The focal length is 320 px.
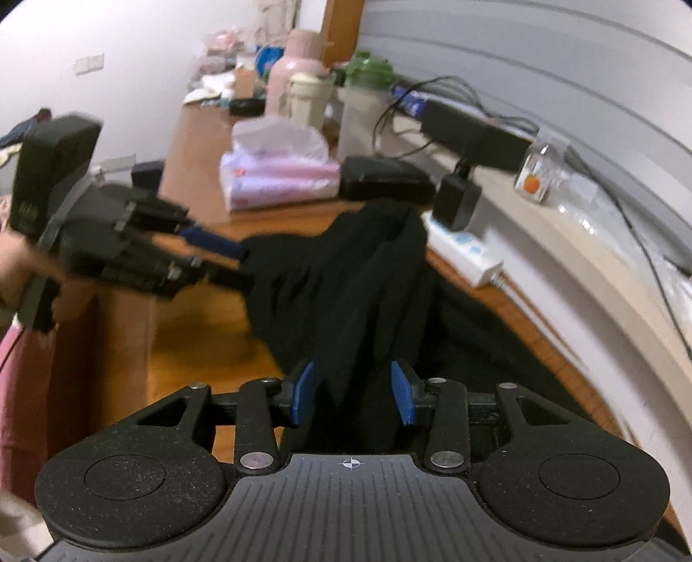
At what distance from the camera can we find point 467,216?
39.7cm

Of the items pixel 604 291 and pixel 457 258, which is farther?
pixel 457 258

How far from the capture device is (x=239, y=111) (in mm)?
753

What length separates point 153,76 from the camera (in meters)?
1.115

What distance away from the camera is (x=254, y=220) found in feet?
1.288

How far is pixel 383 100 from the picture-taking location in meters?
0.498

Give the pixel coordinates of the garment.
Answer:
[346, 268]

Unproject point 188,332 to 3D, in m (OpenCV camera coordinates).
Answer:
(-0.143, 0.038, 0.252)

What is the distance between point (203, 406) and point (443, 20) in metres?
0.739

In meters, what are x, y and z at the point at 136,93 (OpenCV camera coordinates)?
(-1.097, -0.985, 1.134)

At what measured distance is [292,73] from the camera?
59.0 centimetres

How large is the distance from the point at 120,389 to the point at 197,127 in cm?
90.3

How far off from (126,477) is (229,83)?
1026 millimetres

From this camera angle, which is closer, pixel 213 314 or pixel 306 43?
pixel 213 314

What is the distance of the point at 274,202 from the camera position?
41.5 cm

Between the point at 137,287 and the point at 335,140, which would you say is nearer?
the point at 137,287

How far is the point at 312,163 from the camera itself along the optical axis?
0.415 meters

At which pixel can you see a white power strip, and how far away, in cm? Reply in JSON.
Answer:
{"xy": [467, 255], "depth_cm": 37.4}

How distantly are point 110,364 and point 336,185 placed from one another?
3.644 feet
